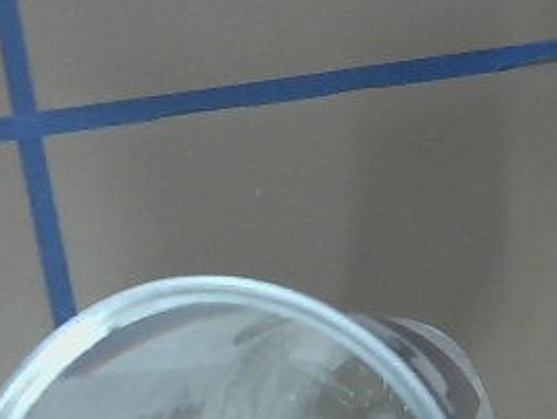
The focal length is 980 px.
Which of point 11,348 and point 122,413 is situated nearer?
point 122,413

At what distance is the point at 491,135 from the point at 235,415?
0.234m

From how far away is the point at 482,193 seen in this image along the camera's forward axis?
0.405 metres

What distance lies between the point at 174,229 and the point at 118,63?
2.76 inches

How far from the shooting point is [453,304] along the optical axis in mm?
402

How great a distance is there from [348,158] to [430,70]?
50 millimetres

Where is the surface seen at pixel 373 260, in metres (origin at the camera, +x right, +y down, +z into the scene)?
(0.039, 0.021, 0.403)

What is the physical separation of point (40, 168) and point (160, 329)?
0.237 m

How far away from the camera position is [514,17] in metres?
0.408

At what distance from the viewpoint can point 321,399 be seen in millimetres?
222

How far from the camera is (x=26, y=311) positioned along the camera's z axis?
1.325 feet

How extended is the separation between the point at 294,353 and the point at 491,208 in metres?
0.213

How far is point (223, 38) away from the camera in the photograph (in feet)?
1.341

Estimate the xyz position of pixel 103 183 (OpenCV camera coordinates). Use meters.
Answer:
(-0.070, -0.010, 0.406)

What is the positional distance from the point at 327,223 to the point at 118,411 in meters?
0.226

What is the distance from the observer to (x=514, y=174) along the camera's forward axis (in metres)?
0.405

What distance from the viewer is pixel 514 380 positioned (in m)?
0.401

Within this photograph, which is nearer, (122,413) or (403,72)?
(122,413)

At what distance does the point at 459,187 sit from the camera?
405 millimetres

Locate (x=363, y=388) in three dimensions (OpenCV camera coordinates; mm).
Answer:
(20, 42, 225)
